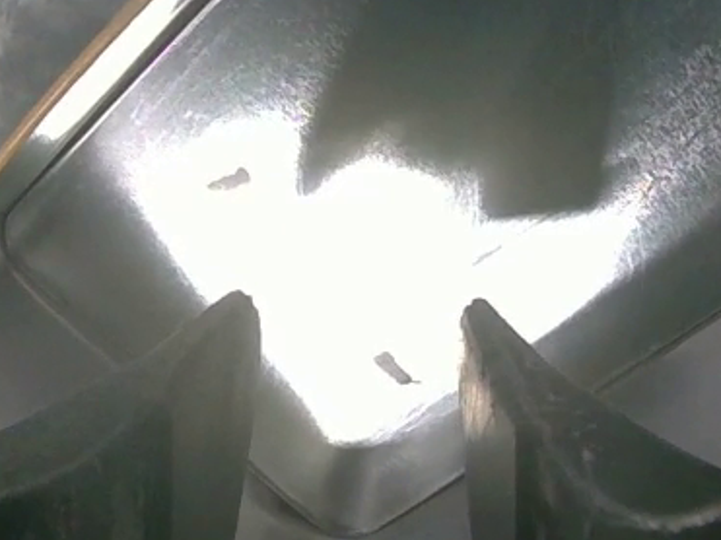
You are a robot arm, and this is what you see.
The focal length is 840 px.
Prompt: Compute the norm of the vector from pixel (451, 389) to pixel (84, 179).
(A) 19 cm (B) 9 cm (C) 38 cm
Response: (B) 9 cm

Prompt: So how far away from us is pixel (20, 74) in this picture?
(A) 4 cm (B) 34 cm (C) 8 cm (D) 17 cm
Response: (D) 17 cm

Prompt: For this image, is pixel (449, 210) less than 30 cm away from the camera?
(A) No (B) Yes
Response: (B) Yes

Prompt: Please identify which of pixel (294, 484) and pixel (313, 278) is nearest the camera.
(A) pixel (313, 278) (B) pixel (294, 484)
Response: (A) pixel (313, 278)

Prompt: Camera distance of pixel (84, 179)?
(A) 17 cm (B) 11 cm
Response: (A) 17 cm

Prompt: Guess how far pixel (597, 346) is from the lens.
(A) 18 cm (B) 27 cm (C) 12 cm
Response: (A) 18 cm

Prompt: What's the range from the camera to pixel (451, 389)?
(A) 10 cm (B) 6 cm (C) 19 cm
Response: (C) 19 cm

